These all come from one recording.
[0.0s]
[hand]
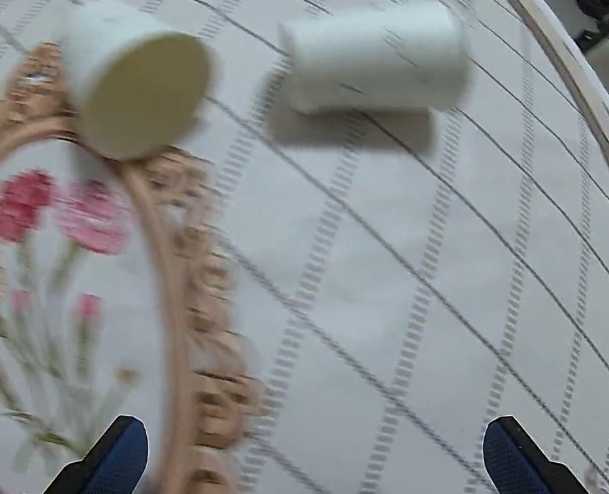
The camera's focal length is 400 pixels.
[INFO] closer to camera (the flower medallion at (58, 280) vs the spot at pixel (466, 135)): flower medallion at (58, 280)
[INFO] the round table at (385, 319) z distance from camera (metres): 0.193
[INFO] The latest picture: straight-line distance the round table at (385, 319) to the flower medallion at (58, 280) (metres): 0.167
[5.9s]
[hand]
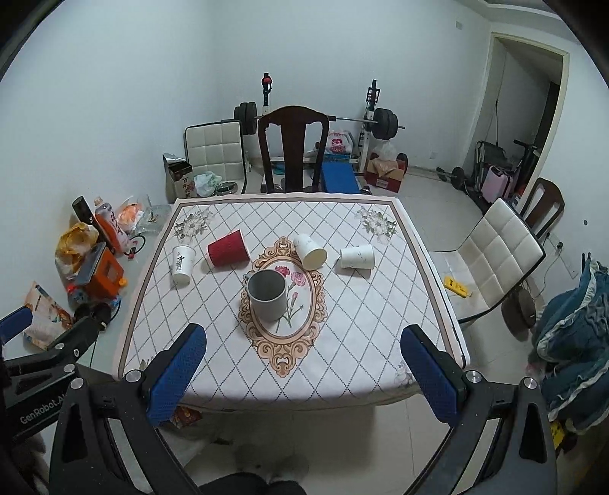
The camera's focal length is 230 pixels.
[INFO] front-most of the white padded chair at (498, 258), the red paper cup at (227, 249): red paper cup
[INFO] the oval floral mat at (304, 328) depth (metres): 0.529
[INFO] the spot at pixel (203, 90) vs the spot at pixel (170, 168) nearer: spot at pixel (170, 168)
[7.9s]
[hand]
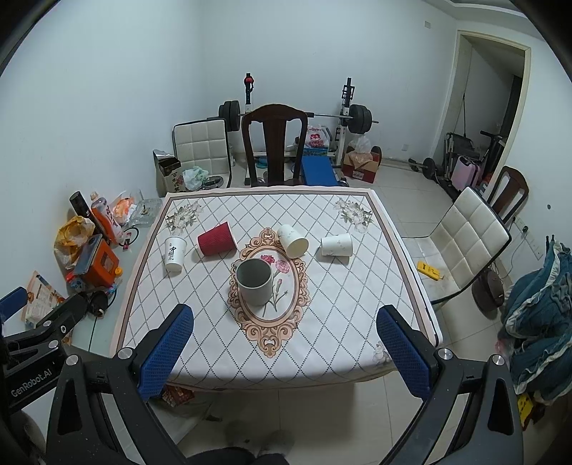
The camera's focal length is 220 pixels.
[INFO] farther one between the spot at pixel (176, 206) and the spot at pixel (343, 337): spot at pixel (176, 206)
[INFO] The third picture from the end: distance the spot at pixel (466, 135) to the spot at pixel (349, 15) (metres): 0.108
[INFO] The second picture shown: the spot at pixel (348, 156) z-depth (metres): 2.117
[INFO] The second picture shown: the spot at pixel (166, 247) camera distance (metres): 0.681
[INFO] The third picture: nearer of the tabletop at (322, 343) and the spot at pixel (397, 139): tabletop at (322, 343)
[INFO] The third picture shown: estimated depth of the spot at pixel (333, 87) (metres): 1.911
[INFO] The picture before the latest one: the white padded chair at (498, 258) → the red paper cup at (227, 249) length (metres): 1.162
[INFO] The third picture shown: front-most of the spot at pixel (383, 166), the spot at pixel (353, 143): spot at pixel (353, 143)
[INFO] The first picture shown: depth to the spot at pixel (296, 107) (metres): 0.216
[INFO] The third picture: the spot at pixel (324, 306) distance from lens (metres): 0.546
